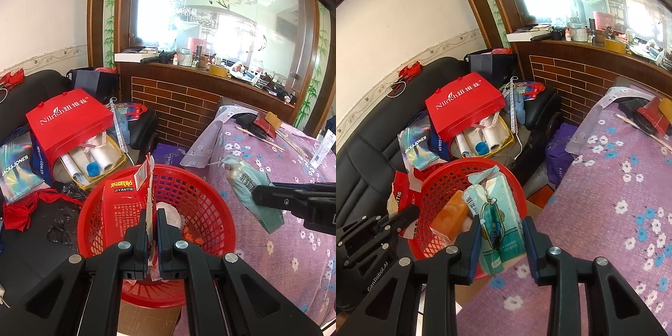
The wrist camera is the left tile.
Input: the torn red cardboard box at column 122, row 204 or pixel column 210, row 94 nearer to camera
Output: The torn red cardboard box at column 122, row 204.
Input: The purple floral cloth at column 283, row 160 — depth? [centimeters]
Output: Approximately 40.0 centimeters.
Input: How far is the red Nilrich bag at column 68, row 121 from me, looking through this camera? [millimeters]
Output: Approximately 564 millimeters.
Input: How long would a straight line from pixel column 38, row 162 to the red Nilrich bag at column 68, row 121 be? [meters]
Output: Approximately 0.230 meters.
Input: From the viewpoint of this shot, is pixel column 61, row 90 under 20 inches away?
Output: No.
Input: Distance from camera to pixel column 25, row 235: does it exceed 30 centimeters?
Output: Yes.
